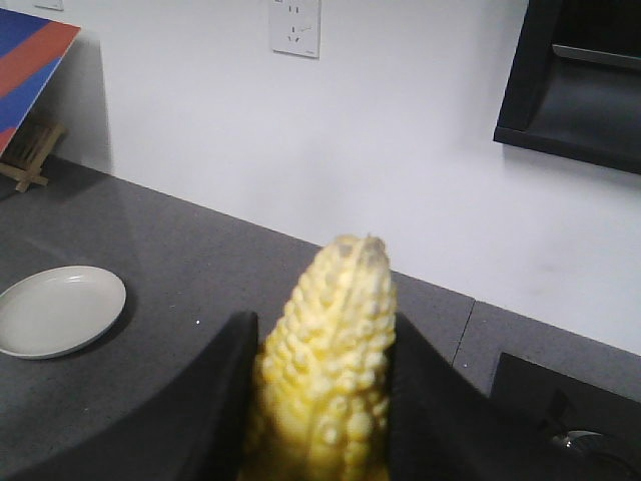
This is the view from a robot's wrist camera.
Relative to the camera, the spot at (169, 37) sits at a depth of 90.7 cm.
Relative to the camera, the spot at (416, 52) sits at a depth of 72.1 cm.
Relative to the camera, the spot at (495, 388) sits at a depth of 70.8 cm.
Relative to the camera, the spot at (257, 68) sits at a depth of 85.2 cm.
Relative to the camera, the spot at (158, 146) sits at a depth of 105.6 cm.
